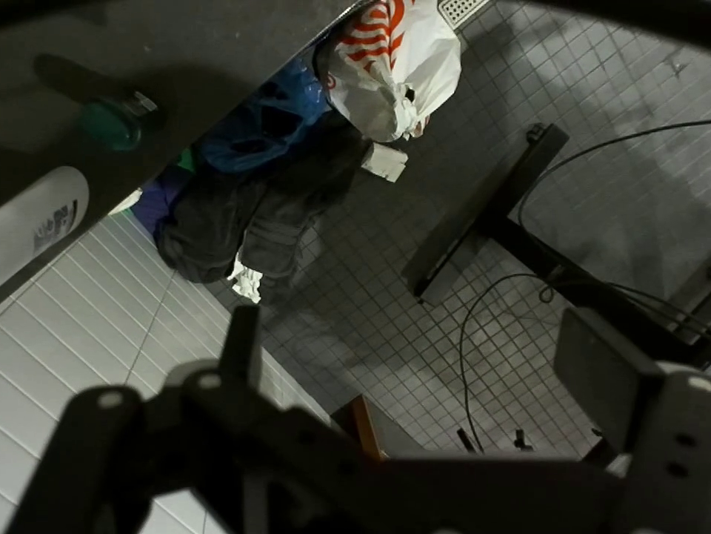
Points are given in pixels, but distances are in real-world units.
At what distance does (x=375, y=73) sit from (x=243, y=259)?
0.637 metres

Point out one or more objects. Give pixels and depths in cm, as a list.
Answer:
- white bottle [29, 222]: 41.1 cm
- white bag [394, 66]: 130.1 cm

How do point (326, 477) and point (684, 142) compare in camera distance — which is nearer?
point (326, 477)

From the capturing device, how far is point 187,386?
0.356ft

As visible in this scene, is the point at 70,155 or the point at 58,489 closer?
the point at 58,489

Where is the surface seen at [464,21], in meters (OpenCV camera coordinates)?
(0.290, -0.659, 1.487)

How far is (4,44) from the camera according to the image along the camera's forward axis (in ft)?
1.512

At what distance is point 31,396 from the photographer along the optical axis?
73.8 cm

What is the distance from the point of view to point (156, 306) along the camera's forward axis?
1277 mm

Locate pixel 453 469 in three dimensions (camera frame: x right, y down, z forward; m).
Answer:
(0.016, 0.034, 0.093)

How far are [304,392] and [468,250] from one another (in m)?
0.710

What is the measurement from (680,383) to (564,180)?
67.62 inches

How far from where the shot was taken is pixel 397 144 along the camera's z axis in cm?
158.1

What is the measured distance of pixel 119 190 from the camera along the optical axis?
53.2cm

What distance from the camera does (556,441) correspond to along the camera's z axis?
2030 millimetres

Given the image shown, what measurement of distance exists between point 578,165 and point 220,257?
43.73 inches

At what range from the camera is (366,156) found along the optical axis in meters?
1.536

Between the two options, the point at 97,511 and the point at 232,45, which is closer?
the point at 97,511
